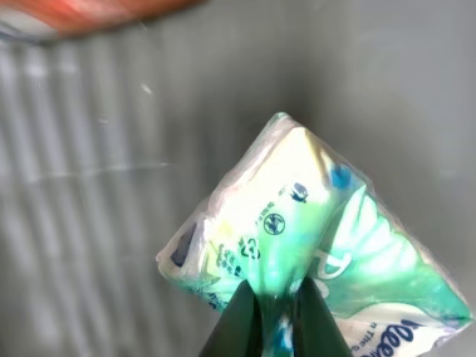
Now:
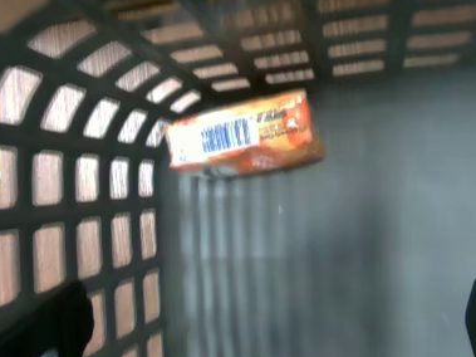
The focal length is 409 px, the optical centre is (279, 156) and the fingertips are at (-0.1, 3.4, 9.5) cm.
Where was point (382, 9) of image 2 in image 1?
out of view
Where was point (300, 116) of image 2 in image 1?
out of view
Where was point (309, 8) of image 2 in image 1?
out of view
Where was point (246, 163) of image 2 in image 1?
[57, 3]
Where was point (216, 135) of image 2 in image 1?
out of view
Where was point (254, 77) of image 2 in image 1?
out of view
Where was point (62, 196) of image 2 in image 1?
out of view
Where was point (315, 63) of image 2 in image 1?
out of view
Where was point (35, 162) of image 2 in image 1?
out of view
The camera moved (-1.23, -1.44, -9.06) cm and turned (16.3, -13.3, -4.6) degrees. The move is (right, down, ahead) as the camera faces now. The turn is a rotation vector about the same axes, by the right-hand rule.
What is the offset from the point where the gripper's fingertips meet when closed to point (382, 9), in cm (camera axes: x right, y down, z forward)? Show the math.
In image 1: out of view, so can't triangulate
Estimated depth ≈ 15.4 cm
Right of the camera = (x - centre x) × depth / focal length = (382 - 279) × 15.4 / 409 = 3.9 cm
Down from the camera = (y - centre y) × depth / focal length = (9 - 156) × 15.4 / 409 = -5.5 cm
Offset = (right, down, depth) - fingertips = (3.9, -5.5, 15.4) - (-0.1, 3.4, 9.5) = (4.0, -8.9, 5.9) cm
Between the fingers? no
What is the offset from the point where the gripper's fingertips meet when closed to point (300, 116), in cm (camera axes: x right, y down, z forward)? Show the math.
In image 1: out of view, so can't triangulate
Estimated depth ≈ 19.1 cm
Right of the camera = (x - centre x) × depth / focal length = (300 - 279) × 19.1 / 409 = 1.0 cm
Down from the camera = (y - centre y) × depth / focal length = (116 - 156) × 19.1 / 409 = -1.9 cm
Offset = (right, down, depth) - fingertips = (1.0, -1.9, 19.1) - (-0.1, 3.4, 9.5) = (1.1, -5.3, 9.6) cm
Between the fingers? no
